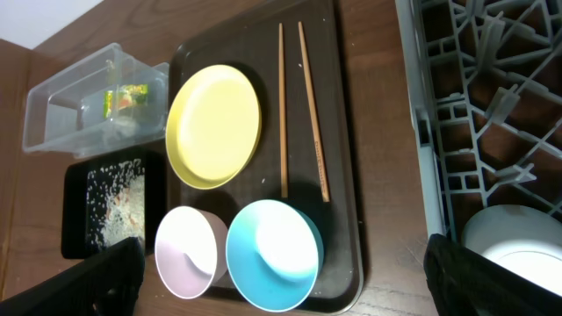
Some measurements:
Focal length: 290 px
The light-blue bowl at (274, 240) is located 27 cm from the end effector's fingertips.
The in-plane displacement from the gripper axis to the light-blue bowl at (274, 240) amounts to 1 cm left and 17 cm down.
